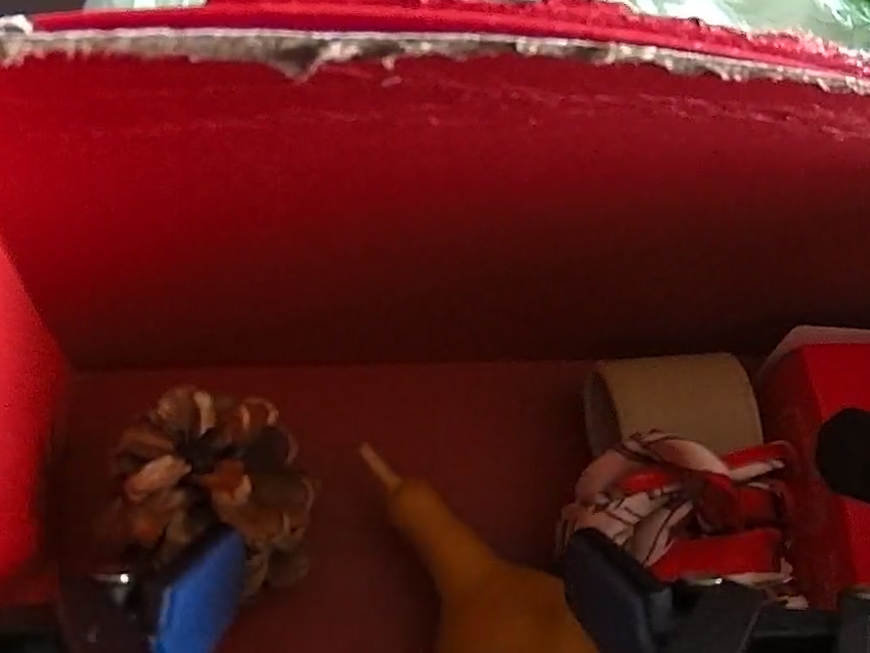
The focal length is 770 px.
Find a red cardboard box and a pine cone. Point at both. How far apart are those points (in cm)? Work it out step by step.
Red cardboard box: pixel (387, 217), depth ≈ 15.5 cm
Pine cone: pixel (206, 458), depth ≈ 16.9 cm
Difference in the image plane ≈ 6.7 cm
Depth difference = 16.9 - 15.5 = 1.4 cm
Straight-line distance = √(difference in the image plane² + depth difference²) = √(6.7² + 1.4²) = 6.8 cm
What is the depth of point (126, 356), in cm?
20.4
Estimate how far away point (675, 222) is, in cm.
16.6
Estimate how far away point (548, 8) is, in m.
0.12
